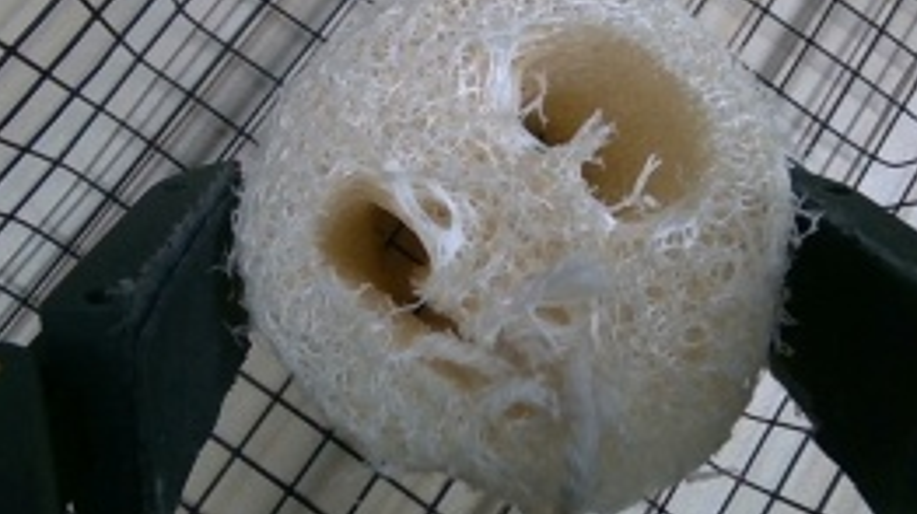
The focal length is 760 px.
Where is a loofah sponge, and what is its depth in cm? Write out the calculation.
Pixel: (516, 211)
Endpoints: (275, 115), (763, 343)
Span in pixels = √((763 − 275)² + (343 − 115)²) = 539 px
Real span ≈ 5.1 cm
Distance = focal length × real span ÷ span in pixels = 760 × 5.1 ÷ 539 = 7.2 cm
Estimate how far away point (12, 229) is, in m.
0.152
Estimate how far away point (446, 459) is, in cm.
6.6
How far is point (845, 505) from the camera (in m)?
0.160
